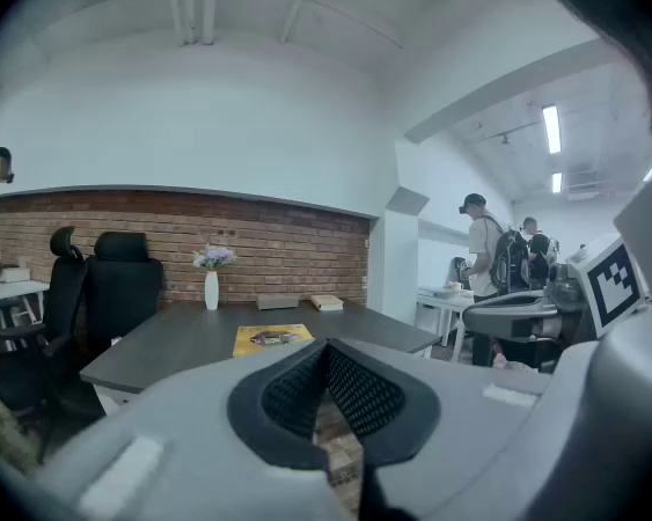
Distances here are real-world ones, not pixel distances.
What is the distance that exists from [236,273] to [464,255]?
9.945 feet

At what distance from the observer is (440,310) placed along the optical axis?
78.59 inches

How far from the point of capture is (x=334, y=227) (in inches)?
52.28

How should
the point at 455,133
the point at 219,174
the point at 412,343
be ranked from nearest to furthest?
the point at 412,343
the point at 219,174
the point at 455,133

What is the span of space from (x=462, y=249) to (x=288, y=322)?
2750 mm

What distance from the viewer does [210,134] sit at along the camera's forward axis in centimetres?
79.4

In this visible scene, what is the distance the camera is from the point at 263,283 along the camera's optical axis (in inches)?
43.83

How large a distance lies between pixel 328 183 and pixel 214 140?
2.563 feet

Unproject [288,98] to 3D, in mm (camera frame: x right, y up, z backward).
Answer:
(-270, 1186, -983)

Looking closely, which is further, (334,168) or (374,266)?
(374,266)

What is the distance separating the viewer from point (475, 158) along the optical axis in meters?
2.459

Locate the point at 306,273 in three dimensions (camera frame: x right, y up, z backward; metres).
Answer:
(-0.141, -0.096, -1.239)

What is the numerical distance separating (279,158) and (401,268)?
1.223 meters

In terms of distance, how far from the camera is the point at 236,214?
102.7 centimetres

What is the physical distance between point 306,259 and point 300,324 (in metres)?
0.553

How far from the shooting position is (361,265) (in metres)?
1.446

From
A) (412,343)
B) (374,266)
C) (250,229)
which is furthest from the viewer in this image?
(374,266)

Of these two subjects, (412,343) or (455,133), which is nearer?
(412,343)

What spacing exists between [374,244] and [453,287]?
3.231 feet

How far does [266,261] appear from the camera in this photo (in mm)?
1120

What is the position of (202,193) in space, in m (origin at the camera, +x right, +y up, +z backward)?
(-0.783, 0.418, -0.923)

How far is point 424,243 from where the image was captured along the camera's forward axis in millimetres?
1828

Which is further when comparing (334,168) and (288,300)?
(334,168)
